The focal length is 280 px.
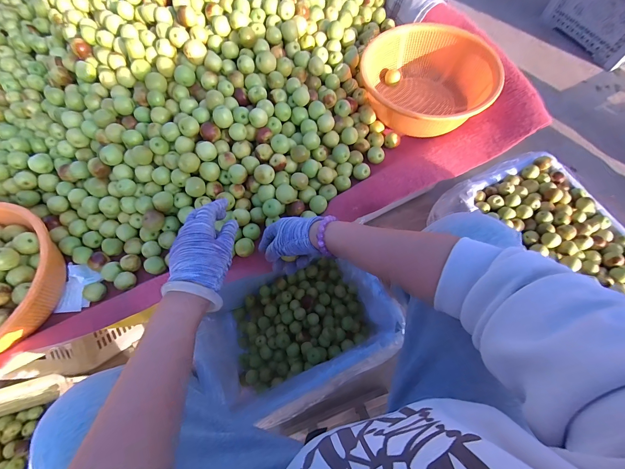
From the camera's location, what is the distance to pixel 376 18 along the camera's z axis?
687 millimetres

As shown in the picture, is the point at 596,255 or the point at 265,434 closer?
the point at 265,434

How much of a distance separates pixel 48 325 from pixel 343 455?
1.753ft

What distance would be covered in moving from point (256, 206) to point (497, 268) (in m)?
0.397

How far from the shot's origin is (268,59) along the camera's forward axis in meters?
0.543

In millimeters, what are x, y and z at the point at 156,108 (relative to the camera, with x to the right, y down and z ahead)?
(-291, -235, 532)

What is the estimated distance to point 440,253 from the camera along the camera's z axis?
31.4 centimetres

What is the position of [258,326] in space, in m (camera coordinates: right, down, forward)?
(-0.139, 0.238, 0.733)

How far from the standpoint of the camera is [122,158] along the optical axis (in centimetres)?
51.9

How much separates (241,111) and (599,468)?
57.9 cm

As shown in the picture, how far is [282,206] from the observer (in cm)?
52.3

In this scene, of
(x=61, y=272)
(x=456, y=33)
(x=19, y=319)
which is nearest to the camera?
(x=19, y=319)

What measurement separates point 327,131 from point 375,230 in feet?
0.979

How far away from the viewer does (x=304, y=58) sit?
57.6cm

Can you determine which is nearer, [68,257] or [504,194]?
[68,257]

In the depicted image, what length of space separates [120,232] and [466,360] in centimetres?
59.8

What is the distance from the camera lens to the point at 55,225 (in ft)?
1.789

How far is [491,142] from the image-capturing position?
1.794 feet

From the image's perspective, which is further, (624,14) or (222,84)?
(624,14)

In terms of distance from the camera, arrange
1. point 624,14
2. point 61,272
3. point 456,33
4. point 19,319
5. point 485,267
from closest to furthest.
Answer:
1. point 485,267
2. point 19,319
3. point 61,272
4. point 456,33
5. point 624,14

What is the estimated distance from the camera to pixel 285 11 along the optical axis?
567 mm

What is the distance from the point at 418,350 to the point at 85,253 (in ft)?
1.946

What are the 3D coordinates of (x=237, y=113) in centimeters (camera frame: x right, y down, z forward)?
(-13.7, -22.0, 51.9)
